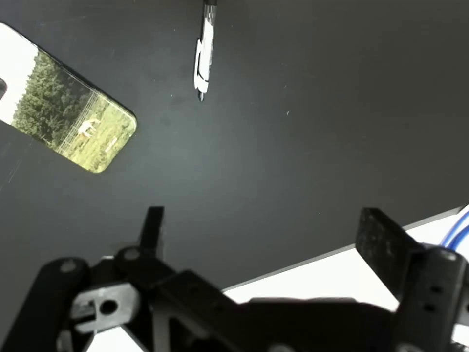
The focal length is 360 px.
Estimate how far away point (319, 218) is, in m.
0.467
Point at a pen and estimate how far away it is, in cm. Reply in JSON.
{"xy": [206, 42], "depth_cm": 32.9}
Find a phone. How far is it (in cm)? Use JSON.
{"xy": [12, 81], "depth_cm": 31.5}
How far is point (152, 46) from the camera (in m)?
0.329
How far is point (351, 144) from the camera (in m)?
0.419
